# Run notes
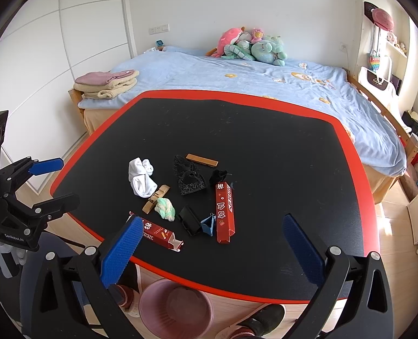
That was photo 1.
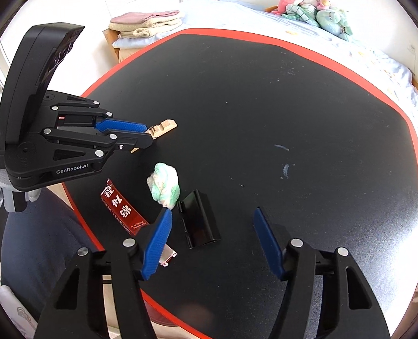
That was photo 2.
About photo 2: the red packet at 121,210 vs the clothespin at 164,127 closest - the red packet
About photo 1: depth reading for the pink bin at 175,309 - 441 mm
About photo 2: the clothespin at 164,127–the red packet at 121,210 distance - 98 mm
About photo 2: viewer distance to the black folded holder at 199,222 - 116 mm
